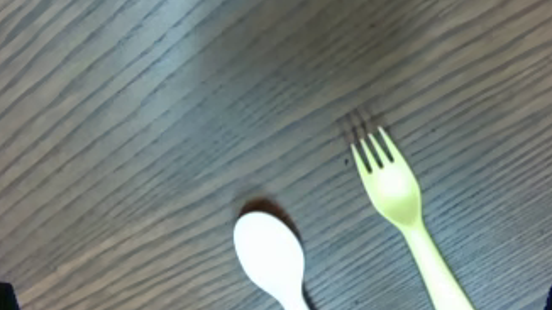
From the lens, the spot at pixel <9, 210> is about 29.4 cm away.
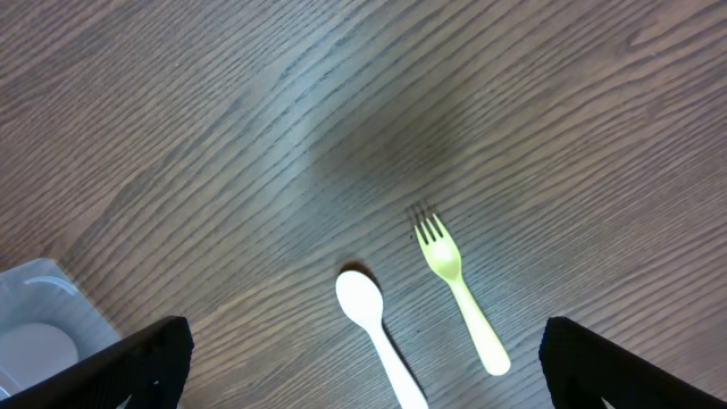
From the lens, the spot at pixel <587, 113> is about 25.8 cm away.
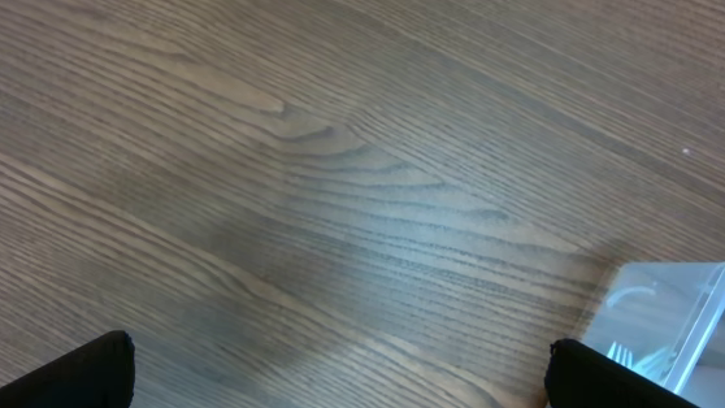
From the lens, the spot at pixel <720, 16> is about 35.6 cm away.
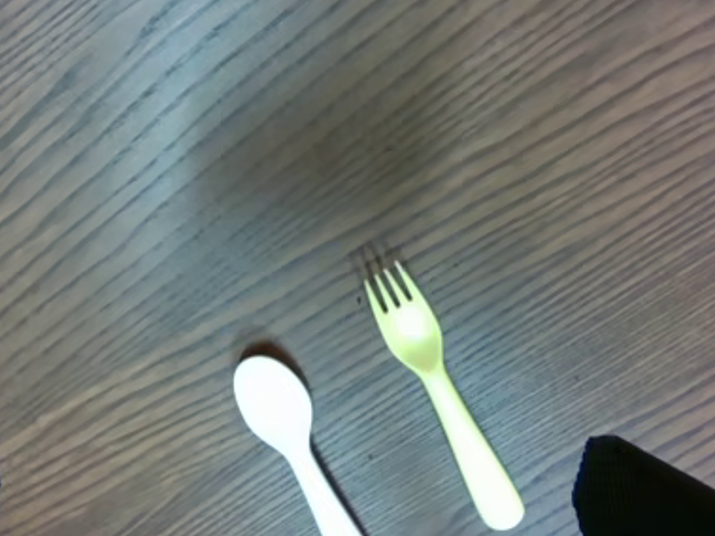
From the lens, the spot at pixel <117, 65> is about 24.0 cm away.
